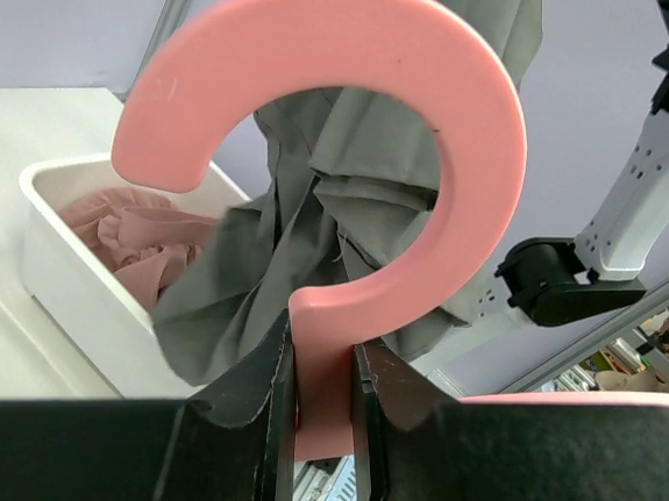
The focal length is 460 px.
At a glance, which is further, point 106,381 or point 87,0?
point 87,0

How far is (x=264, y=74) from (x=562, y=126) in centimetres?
77.5

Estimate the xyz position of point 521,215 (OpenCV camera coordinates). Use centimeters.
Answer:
(33.1, -6.1, 80.0)

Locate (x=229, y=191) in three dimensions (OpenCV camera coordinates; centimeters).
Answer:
(-15.4, -8.7, 66.9)

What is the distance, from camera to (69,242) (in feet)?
1.432

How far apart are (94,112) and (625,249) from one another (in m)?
0.907

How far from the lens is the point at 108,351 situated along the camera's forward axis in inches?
19.07

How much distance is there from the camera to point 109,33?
867mm

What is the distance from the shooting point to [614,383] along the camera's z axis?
146.0 centimetres

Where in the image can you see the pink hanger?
(471, 156)

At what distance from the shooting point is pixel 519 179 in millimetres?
90

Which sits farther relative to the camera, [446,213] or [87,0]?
[87,0]

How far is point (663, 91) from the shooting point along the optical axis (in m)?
0.410

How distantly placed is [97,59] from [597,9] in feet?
2.880

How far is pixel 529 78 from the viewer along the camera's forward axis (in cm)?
72.9

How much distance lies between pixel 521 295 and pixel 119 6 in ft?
2.806

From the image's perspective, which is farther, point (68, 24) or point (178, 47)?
point (68, 24)

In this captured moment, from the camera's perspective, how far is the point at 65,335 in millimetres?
542
